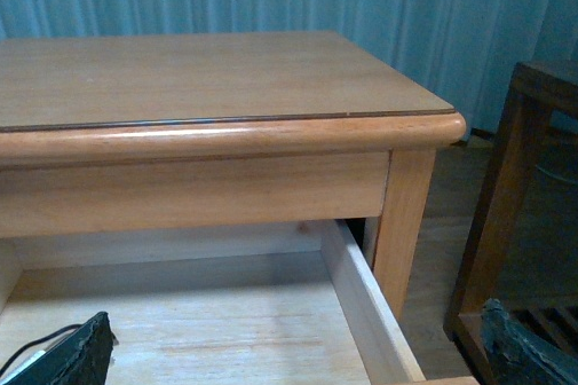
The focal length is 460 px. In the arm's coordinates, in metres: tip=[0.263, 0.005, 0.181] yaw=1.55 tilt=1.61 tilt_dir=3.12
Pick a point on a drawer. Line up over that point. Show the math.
Drawer: at (365, 321)
Where the gripper would land: below the image
Error right in the image ≈ 0.080 m
Error up in the image ≈ 0.216 m
Image right, in the arm's axes = (cos(yaw), sin(yaw)) = (cos(1.55), sin(1.55)) = (0.021, 1.000)
Image up, in the arm's axes = (-sin(yaw), cos(yaw)) = (-1.000, 0.021)
Move = error right * image right + error up * image up = 0.080 * (0.021, 1.000) + 0.216 * (-1.000, 0.021) = (-0.214, 0.085) m
New position = tip + move = (0.263, 0.005) + (-0.214, 0.085) = (0.049, 0.090) m
Length of the move = sqrt((-0.214)^2 + 0.085^2) = 0.230 m
Lined up to begin with (within 0.02 m)? 0.230 >= 0.02, so no
